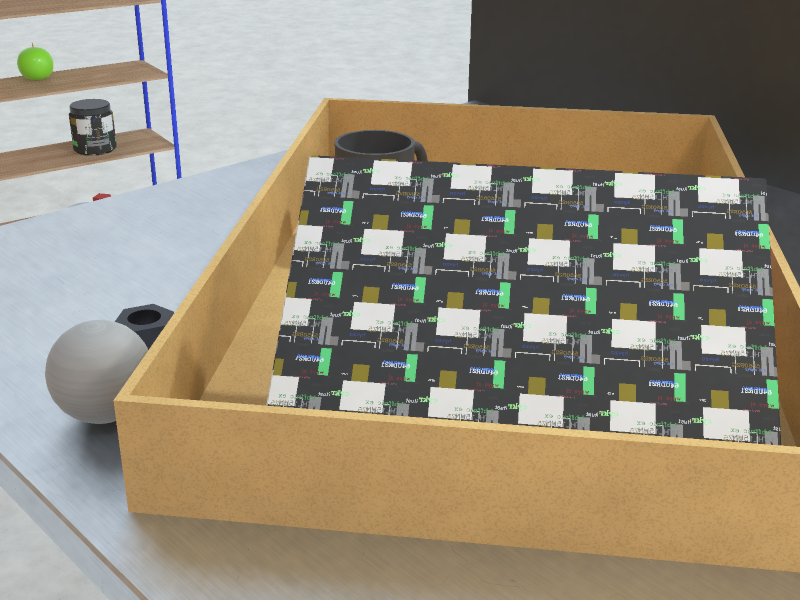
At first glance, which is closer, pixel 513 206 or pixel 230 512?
pixel 230 512

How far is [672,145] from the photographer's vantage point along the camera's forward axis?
1065 millimetres

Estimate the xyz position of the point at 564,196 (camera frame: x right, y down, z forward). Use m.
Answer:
(0.103, -0.065, 0.651)

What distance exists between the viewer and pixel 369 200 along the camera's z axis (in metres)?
0.66

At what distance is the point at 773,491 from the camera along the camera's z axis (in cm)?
53.6

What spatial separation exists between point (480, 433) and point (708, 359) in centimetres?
14.9

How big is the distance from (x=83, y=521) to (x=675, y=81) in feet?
2.66

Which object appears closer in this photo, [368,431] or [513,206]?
[368,431]

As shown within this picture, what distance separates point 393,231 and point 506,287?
0.261 feet

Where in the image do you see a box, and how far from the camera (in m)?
(532, 298), 0.621 m

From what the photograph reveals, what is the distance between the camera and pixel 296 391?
1.983ft

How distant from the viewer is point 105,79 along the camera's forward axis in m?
2.14

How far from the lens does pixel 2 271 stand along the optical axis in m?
0.88

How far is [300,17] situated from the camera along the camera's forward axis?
495.5 cm

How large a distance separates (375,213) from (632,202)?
16.0 cm

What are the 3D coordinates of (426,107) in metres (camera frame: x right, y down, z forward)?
(0.027, -0.199, 1.080)

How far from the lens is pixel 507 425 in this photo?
545mm

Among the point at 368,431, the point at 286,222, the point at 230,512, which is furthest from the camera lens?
the point at 286,222
